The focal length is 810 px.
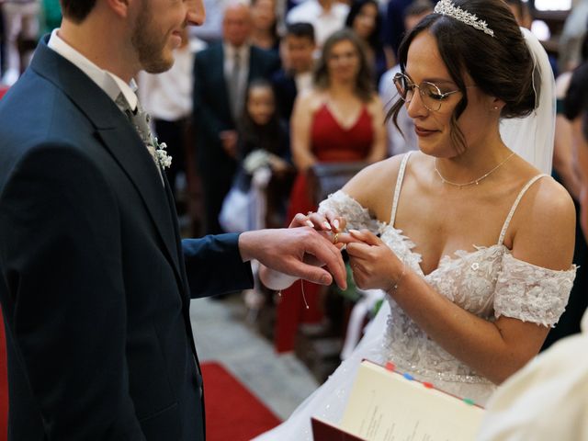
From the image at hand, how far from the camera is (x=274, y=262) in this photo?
2064 mm

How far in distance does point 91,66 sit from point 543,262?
121 centimetres

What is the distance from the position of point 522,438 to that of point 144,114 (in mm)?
1072

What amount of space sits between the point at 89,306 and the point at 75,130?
320mm

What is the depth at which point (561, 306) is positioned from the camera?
2.10 meters

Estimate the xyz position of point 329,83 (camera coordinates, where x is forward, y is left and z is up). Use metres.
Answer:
(5.25, -0.23, 0.89)

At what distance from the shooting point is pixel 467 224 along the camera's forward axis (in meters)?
2.23

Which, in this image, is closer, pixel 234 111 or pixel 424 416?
pixel 424 416

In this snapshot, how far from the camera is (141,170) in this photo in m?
1.60

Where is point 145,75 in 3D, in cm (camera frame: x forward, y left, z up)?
(692, 127, 124)

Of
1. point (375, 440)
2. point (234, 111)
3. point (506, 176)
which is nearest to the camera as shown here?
point (375, 440)

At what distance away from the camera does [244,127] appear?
229 inches

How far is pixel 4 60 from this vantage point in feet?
33.7

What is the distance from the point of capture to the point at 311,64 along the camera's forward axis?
597 centimetres

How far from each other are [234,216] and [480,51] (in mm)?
3708

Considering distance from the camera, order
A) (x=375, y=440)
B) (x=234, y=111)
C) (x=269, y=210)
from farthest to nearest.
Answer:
1. (x=234, y=111)
2. (x=269, y=210)
3. (x=375, y=440)

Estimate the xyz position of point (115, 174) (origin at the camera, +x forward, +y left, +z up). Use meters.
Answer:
(1.52, 0.34, 0.09)

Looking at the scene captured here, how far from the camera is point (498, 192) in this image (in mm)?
2188

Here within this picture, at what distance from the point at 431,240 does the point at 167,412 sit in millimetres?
952

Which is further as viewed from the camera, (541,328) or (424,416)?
(541,328)

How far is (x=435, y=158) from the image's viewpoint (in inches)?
93.9

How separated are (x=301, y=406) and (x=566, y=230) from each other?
94 cm

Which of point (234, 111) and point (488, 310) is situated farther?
point (234, 111)
